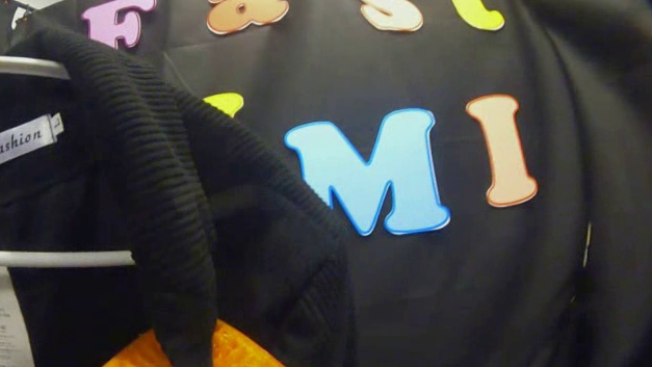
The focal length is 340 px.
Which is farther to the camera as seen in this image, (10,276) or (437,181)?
(437,181)

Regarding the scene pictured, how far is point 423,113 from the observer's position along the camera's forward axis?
75.5 centimetres

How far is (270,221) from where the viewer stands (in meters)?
0.137

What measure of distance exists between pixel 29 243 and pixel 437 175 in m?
0.755

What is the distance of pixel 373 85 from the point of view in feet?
2.470

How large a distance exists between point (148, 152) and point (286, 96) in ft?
2.241

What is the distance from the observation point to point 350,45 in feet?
2.499

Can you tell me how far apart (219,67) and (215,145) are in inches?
27.87

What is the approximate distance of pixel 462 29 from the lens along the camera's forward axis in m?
0.794

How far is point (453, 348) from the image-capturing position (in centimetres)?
74.0

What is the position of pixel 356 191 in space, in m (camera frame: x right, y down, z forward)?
(0.067, 0.020, 0.735)

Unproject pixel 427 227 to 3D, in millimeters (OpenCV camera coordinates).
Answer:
(240, 109, 742)

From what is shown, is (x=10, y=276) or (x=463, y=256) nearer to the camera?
(x=10, y=276)

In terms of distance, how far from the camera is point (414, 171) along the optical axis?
746mm

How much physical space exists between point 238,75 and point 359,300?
2.144 ft

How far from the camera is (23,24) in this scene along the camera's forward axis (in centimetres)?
72.7

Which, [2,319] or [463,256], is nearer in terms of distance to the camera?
[2,319]

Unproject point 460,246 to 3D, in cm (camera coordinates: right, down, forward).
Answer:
(33.3, 16.3, 74.9)

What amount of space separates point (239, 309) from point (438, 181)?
69.2 cm

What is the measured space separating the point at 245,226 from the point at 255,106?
64.7 cm

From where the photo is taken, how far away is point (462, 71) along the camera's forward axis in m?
0.774
